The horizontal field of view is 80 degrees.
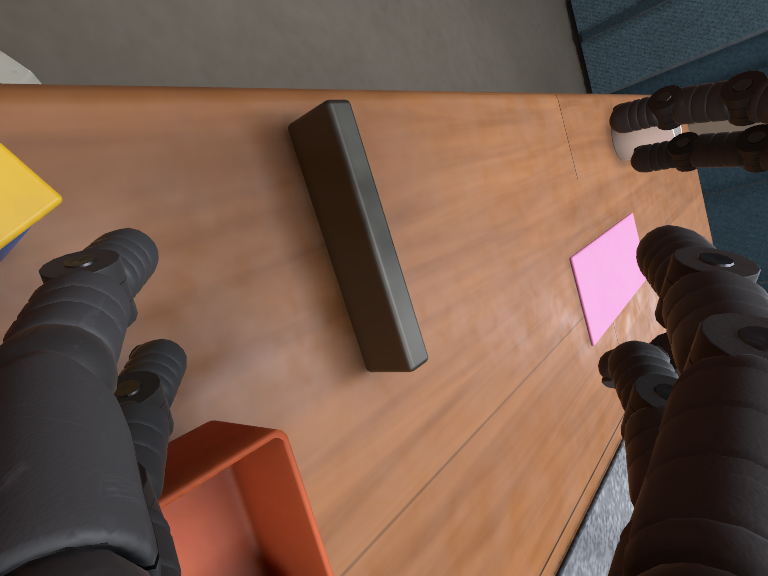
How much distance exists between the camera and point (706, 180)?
9.709 ft

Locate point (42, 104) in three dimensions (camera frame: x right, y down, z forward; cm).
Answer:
(-15.5, -8.3, 20.9)

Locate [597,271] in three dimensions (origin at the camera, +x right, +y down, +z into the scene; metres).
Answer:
(0.319, -0.025, 0.685)

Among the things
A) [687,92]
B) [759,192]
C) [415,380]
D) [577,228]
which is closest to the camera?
[687,92]

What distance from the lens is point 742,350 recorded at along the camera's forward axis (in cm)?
6.9

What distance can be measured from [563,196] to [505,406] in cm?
33.2

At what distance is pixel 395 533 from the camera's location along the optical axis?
0.330 m

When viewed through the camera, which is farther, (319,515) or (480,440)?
(480,440)

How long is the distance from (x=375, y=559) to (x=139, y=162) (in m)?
0.288

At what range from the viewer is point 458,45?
196.4 cm

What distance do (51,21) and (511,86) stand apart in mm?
1966

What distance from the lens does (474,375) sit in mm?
428

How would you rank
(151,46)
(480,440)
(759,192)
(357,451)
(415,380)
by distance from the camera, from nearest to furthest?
(357,451)
(415,380)
(480,440)
(151,46)
(759,192)

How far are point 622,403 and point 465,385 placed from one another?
29.3 cm

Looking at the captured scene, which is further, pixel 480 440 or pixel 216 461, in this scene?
pixel 480 440

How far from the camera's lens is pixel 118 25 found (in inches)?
37.75

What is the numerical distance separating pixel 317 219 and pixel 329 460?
0.159 m

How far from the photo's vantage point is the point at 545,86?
2612 mm

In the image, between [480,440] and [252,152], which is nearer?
[252,152]

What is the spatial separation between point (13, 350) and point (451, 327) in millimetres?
360

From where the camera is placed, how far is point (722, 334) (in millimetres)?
73

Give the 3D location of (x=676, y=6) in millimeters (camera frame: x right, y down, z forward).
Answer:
(1694, -1630, 2658)

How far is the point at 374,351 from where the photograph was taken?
316mm
